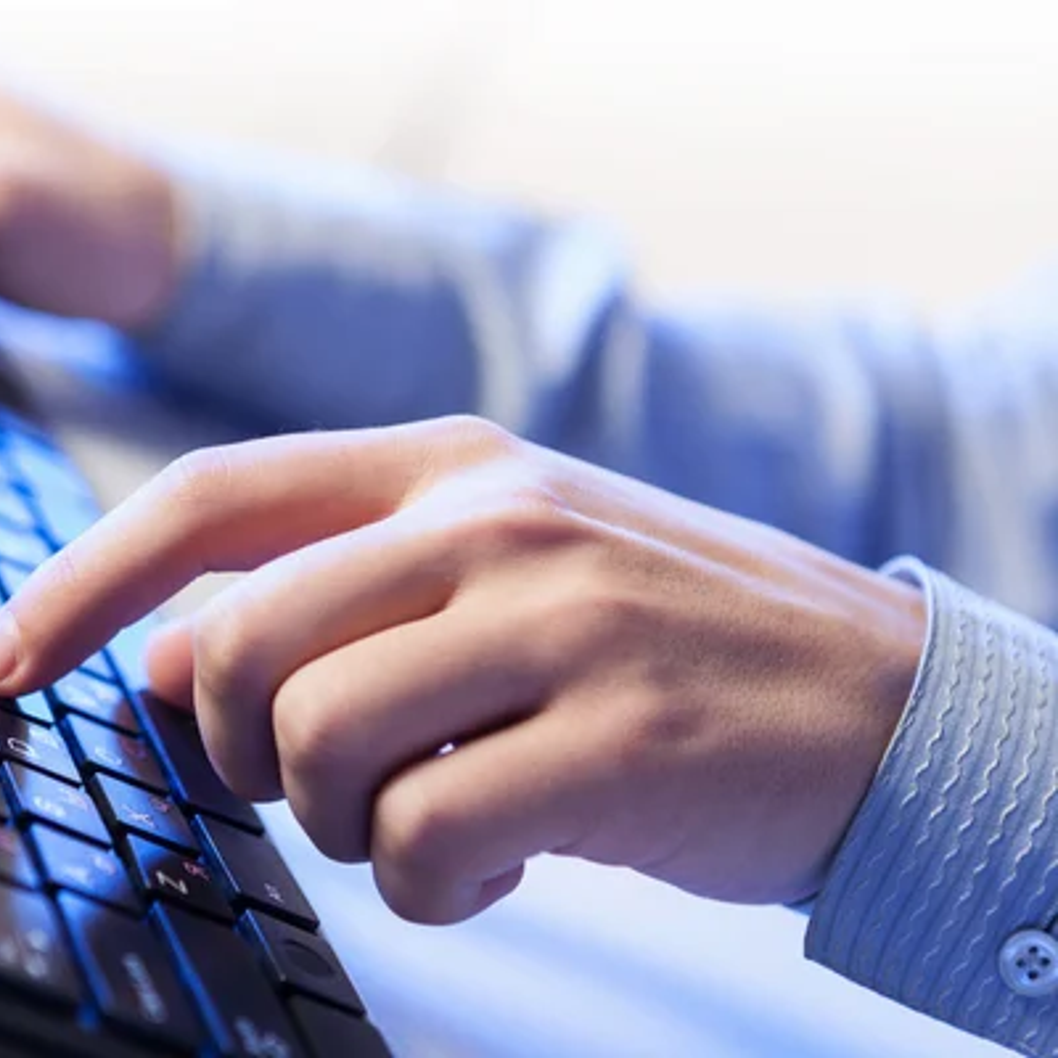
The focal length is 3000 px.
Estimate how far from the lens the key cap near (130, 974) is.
335 mm
